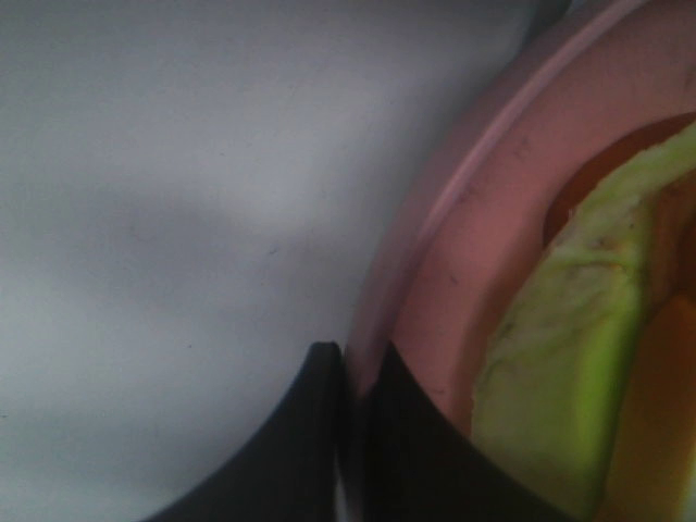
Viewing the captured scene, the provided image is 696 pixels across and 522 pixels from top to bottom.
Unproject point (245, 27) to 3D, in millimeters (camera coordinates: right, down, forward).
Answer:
(-32, -67, 173)

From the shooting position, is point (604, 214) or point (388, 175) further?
point (388, 175)

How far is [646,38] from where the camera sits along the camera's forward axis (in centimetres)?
11.4

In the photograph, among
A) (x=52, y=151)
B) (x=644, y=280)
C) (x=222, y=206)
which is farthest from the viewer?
(x=222, y=206)

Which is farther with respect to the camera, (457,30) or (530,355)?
(457,30)

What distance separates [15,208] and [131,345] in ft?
0.184

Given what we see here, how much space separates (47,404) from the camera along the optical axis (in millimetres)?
180

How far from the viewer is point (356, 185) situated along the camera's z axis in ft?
0.653

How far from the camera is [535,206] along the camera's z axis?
0.123 meters

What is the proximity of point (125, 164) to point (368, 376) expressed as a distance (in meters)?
0.113

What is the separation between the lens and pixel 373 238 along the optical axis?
207 mm

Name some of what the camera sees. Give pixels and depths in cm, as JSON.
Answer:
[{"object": "pink plate", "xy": [457, 250], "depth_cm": 12.2}, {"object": "grey microwave floor", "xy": [164, 196], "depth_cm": 17.7}]

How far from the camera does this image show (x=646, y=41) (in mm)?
114

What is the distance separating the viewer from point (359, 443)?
9.8 centimetres

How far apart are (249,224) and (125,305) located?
0.159 feet

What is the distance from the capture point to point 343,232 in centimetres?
20.2

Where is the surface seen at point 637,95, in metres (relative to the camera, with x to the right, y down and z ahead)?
(0.063, -0.031, 0.119)
